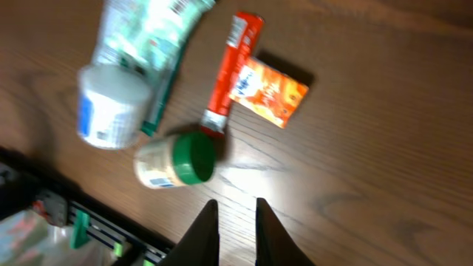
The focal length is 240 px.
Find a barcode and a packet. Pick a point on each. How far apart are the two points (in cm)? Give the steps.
Barcode: at (239, 26), depth ≈ 27.9 cm
Packet: at (267, 91), depth ≈ 25.9 cm
Gap across the image ≈ 8.5 cm
Depth gap = 27.9 - 25.9 = 2.0 cm
Straight-line distance = √(gap across the image² + depth gap²) = √(8.5² + 2.0²) = 8.7 cm
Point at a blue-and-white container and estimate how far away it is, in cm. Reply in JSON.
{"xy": [115, 93], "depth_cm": 27.9}
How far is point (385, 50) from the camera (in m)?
0.24
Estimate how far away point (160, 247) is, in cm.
38.4
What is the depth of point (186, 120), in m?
0.33
